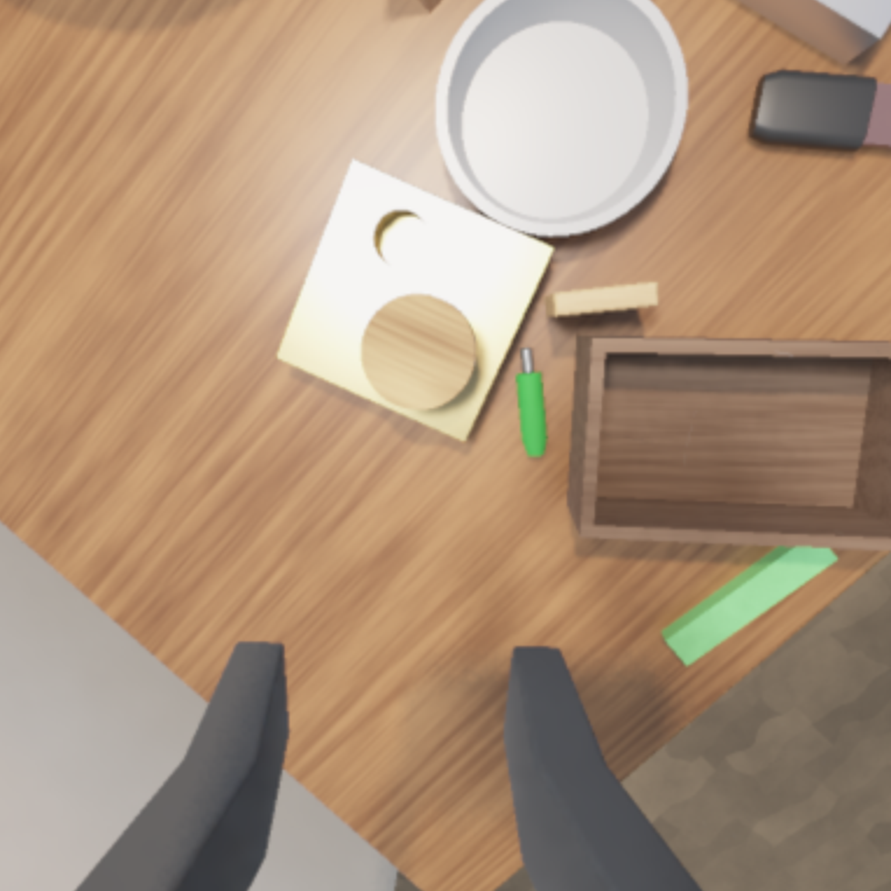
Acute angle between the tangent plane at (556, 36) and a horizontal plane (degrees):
1 degree
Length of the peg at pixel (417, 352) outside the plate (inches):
1.2 in
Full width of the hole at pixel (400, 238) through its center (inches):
0.9 in
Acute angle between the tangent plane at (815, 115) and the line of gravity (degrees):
90 degrees
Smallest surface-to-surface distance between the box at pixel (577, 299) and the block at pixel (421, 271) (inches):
0.2 in
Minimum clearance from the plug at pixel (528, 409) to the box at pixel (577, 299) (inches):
0.5 in
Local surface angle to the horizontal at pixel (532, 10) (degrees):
76 degrees
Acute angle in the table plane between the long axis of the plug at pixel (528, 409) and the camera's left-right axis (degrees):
84 degrees
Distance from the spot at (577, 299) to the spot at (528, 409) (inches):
2.4 in
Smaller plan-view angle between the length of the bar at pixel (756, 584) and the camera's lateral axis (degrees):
41 degrees
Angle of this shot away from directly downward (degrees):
10 degrees
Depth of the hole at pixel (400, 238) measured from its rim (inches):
0.9 in
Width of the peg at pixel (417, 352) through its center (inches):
1.6 in
